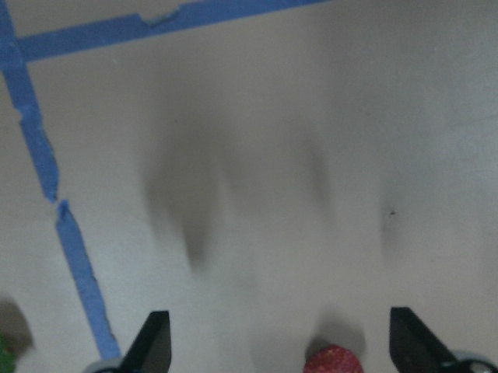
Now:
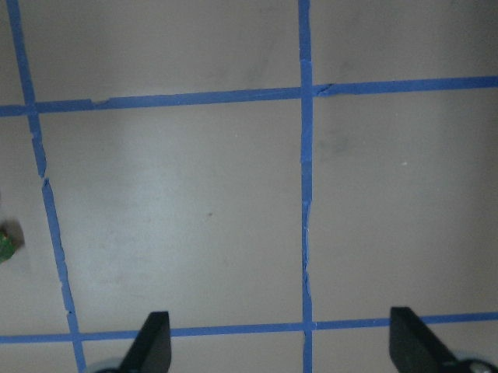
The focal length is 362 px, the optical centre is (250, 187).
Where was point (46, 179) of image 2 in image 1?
[62, 202]
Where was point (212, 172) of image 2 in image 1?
[392, 133]
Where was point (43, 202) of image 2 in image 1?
[62, 252]
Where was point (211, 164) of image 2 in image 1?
[388, 118]
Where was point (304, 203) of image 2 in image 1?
out of view
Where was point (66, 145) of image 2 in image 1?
[97, 124]
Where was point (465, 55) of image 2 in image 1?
out of view
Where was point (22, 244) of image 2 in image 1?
[30, 344]
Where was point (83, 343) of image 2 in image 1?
out of view
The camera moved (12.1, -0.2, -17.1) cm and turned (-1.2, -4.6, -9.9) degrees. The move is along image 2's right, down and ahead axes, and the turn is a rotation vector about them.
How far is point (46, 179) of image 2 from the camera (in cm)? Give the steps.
Match in image 1: (62, 202)
Lens distortion: small
Corrected for the turn = (62, 202) rotated by (1.2, 4.6, 9.9) degrees = (98, 165)
Parallax in x = 98 − 46 = 52 px
Pixels from centre = 98 − 250 = -152 px
Depth = (focal length × move right − pixels from centre × move ahead) / parallax = (362 × 12.1 − (-152) × (-17.1)) / 52 = (4380.2 − 2599.2) / 52 = 1781 / 52 = 34.2 cm
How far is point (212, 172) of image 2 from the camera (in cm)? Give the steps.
Match in image 1: (392, 133)
Lens distortion: small
Corrected for the turn = (392, 133) rotated by (1.2, 4.6, 9.9) degrees = (435, 152)
Parallax in x = 435 − 212 = 223 px
Pixels from centre = 435 − 250 = 185 px
Depth = (focal length × move right − pixels from centre × move ahead) / parallax = (362 × 12.1 − 185 × (-17.1)) / 223 = (4380.2 − (-3163.5)) / 223 = 7543.7 / 223 = 33.8 cm
